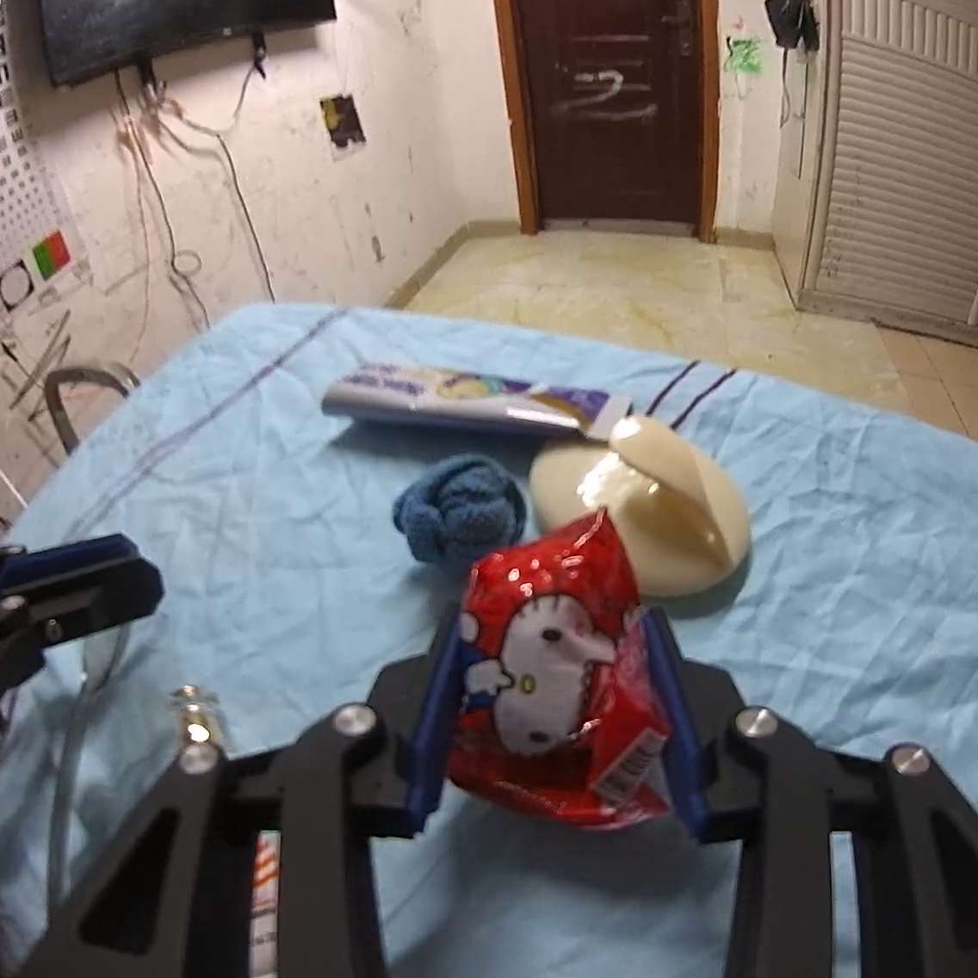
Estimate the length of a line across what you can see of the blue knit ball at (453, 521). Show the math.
Physical span ≈ 3.8 cm
Edge pixels: (413, 556), (511, 473)
Span in the image = √((511 − 413)² + (556 − 473)²) = 128 px
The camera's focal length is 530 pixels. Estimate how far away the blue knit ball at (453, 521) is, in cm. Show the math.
Distance = focal length × physical span / span in the image = 530 × 3.8 / 128 = 15.7 cm
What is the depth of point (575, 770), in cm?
9.6
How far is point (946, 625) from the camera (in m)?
0.130
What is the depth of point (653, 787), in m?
0.091
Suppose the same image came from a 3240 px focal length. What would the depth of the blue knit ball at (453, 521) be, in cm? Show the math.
Distance = focal length × physical span / span in the image = 3240 × 3.8 / 128 = 96.2 cm
